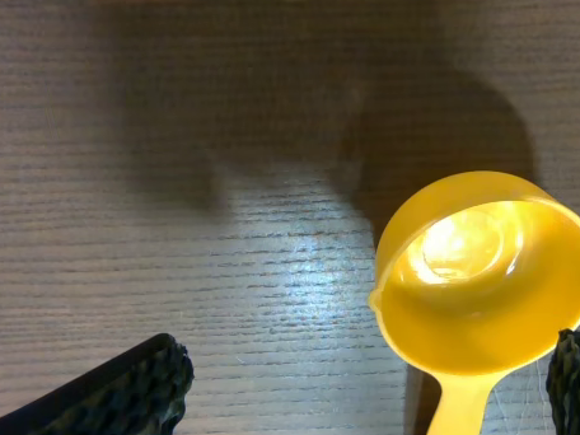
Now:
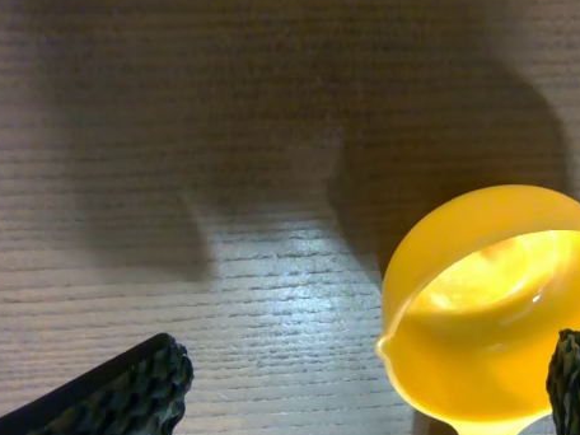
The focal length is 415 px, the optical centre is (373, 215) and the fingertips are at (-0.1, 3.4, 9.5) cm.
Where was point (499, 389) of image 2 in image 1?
[477, 350]
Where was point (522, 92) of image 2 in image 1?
[490, 97]
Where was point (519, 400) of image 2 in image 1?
[493, 359]
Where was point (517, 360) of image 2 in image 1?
[492, 327]
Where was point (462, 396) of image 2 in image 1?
[445, 353]
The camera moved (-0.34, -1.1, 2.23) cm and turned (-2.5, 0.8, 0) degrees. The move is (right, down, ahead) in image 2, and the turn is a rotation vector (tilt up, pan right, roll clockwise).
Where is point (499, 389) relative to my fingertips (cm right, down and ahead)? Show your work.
Same point in image 1: (477, 350)
Lens distortion: small
Corrected for the turn = (477, 350) rotated by (2.5, -0.8, 0) degrees = (470, 330)
Shift in y = 330 − 389 = -59 px
Pixels from centre = 330 − 215 = 115 px
Depth = (focal length × move down − pixels from centre × move ahead) ÷ shift = (415 × (-1.1) − 115 × 2.23) ÷ (-59) = (-456.5 − 256.45) ÷ (-59) = -712.95 ÷ (-59) = 12.1 cm
Right of the camera = (x − centre x) × depth ÷ focal length = (499 − 373) × 12.1 ÷ 415 = 3.7 cm
Down from the camera = (y − centre y) × depth ÷ focal length = (389 − 215) × 12.1 ÷ 415 = 5.1 cm
Offset = (right, down, depth) − fingertips = (3.7, 5.1, 12.1) − (-0.1, 3.4, 9.5) = (3.8, 1.7, 2.6) cm
Between the fingers? no
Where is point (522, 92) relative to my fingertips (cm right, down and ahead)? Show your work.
Same point in image 1: (490, 97)
Lens distortion: small
Corrected for the turn = (490, 97) rotated by (2.5, -0.8, 0) degrees = (485, 78)
Shift in x = 485 − 522 = -37 px
Pixels from centre = 485 − 373 = 112 px
Depth = (focal length × move right − pixels from centre × move ahead) ÷ shift = (415 × (-0.34) − 112 × 2.23) ÷ (-37) = (-141.1 − 249.76) ÷ (-37) = -390.86 ÷ (-37) = 10.6 cm
Right of the camera = (x − centre x) × depth ÷ focal length = (522 − 373) × 10.6 ÷ 415 = 3.8 cm
Down from the camera = (y − centre y) × depth ÷ focal length = (92 − 215) × 10.6 ÷ 415 = -3.1 cm
Offset = (right, down, depth) − fingertips = (3.8, -3.1, 10.6) − (-0.1, 3.4, 9.5) = (3.9, -6.5, 1.1) cm
Between the fingers? no
